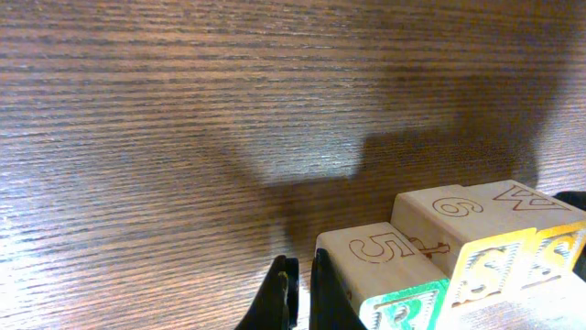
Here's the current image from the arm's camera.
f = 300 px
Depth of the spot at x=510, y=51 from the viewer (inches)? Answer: About 4.0 inches.
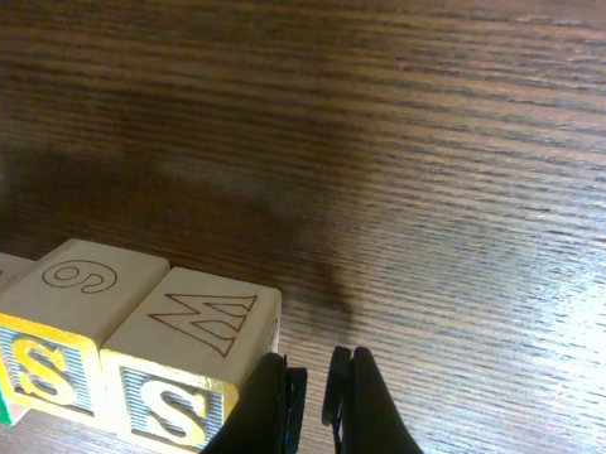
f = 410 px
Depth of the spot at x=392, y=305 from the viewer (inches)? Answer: About 3.9 inches.
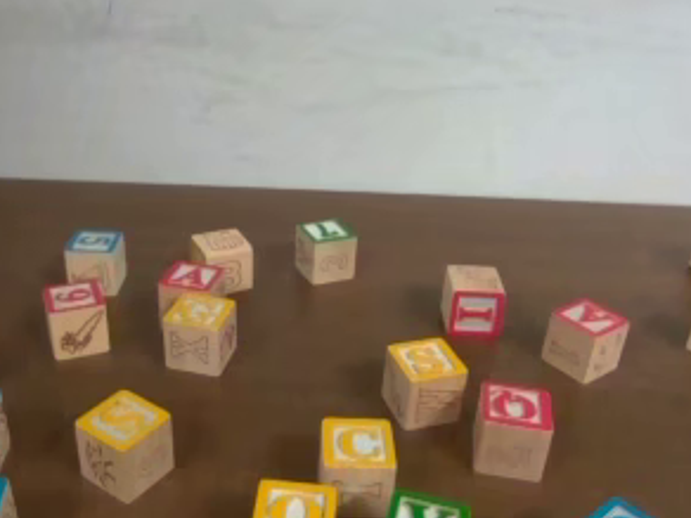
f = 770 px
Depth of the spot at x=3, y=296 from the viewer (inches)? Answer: About 17.9 inches.
